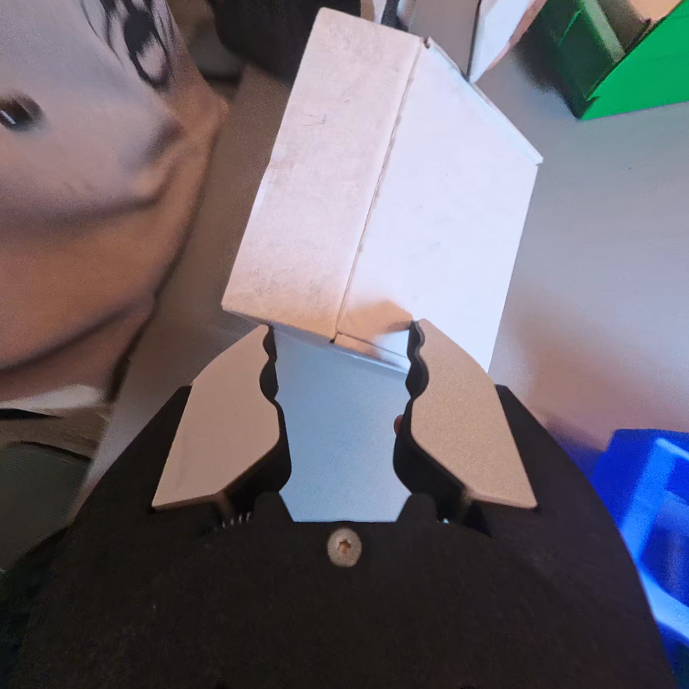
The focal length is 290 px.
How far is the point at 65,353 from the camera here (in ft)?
0.660

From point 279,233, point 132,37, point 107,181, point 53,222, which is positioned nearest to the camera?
point 279,233

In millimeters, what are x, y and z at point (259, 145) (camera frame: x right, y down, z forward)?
(-77, -182, 264)

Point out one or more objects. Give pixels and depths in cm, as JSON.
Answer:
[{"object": "green bin", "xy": [633, 74], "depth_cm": 22.1}, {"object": "white box", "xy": [373, 186], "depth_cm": 13.3}]

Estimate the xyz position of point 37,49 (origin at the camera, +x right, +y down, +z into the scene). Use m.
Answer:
(-0.182, -0.174, 0.171)

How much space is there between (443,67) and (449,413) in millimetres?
171

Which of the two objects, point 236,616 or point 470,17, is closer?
point 236,616

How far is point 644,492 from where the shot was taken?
152mm

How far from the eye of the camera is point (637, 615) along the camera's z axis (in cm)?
4.5

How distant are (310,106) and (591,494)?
0.173 metres

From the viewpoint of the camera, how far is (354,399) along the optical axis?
216mm

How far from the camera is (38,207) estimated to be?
178 millimetres

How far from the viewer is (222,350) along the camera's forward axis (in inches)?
8.91

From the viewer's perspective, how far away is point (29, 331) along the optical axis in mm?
179

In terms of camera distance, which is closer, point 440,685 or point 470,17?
point 440,685

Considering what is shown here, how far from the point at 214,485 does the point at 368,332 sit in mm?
88

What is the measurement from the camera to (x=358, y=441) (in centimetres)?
21.0

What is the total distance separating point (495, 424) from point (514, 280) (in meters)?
0.198
